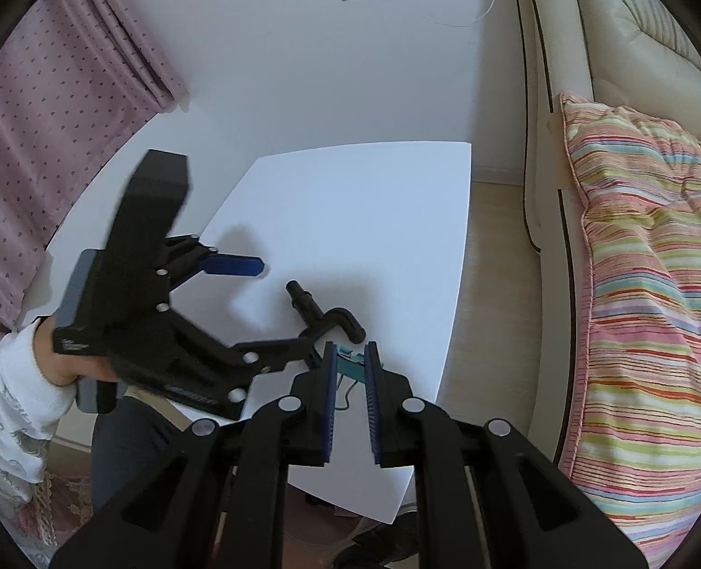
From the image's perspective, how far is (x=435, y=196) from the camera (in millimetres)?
265

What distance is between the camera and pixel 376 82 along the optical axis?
0.710m

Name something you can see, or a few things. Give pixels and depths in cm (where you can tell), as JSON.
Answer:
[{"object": "small teal scrap", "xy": [353, 369], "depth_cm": 13.9}, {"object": "wall", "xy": [301, 54], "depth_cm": 67.4}, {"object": "pink curtain", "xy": [50, 123]}, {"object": "cream sofa", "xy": [621, 78]}]

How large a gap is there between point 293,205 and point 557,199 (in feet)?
1.541

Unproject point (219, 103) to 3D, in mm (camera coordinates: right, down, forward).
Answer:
(-556, -772, 916)

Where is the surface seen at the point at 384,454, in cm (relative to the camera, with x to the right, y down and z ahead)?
(0.9, 4.6, 6.6)

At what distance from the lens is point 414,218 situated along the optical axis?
0.847ft

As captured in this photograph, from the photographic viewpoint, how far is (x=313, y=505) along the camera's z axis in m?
0.492

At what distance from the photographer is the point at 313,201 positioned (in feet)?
1.046

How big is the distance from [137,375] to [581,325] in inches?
16.92

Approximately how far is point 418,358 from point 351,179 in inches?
8.86

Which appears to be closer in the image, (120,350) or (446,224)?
(120,350)

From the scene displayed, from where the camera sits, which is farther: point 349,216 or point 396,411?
point 349,216

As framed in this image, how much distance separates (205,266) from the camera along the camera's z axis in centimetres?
20.7

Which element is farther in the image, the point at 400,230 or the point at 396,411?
the point at 400,230

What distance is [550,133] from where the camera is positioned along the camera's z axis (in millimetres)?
390

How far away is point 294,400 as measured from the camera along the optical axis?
0.081 m

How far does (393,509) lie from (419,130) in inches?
38.36
